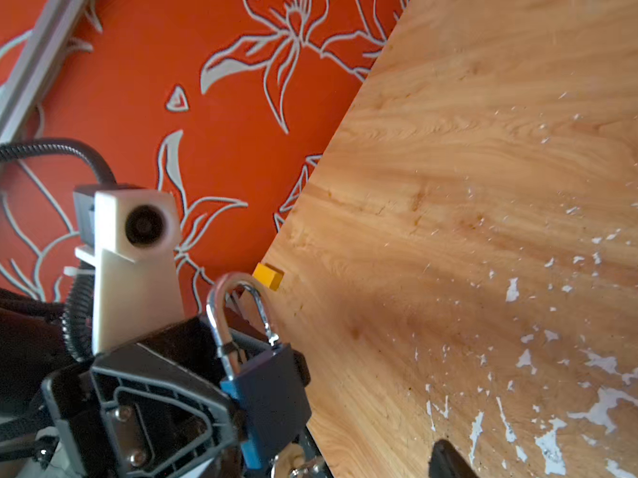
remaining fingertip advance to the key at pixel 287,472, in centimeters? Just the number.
2.7
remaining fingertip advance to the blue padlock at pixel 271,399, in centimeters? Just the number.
3.6
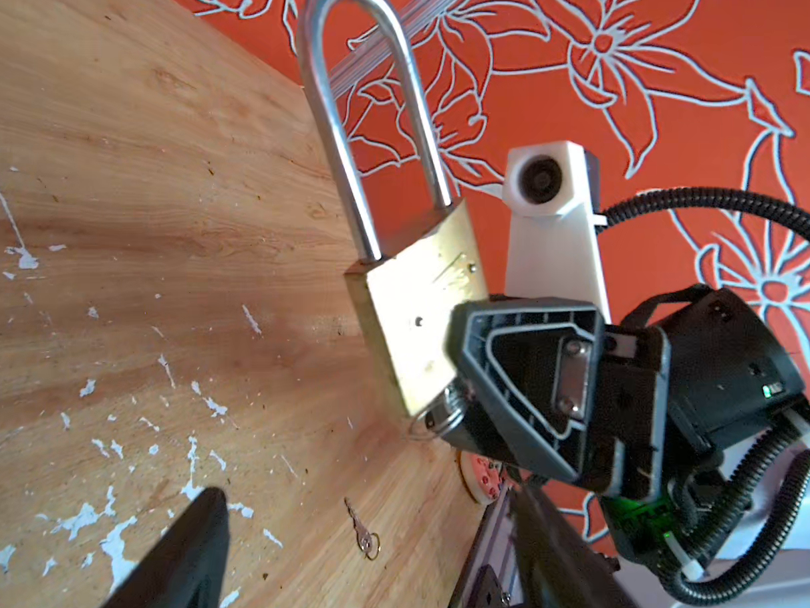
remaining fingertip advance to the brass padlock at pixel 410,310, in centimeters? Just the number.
4.8
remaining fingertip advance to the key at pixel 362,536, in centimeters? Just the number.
17.6
